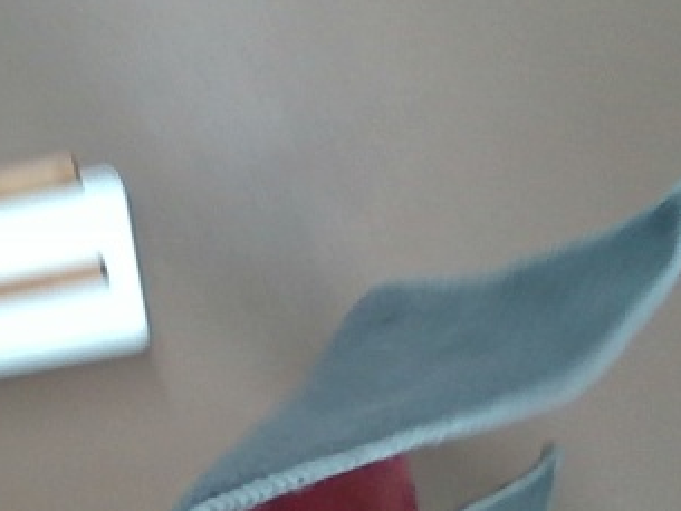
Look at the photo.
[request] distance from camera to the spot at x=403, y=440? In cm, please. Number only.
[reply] 17.1
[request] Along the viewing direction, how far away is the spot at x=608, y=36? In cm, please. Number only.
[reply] 54.7
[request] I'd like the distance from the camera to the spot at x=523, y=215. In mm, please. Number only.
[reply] 525
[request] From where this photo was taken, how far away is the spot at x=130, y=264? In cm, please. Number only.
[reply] 50.7
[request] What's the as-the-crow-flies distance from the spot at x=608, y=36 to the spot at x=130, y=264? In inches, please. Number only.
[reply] 12.4
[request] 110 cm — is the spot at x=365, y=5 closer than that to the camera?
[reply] Yes
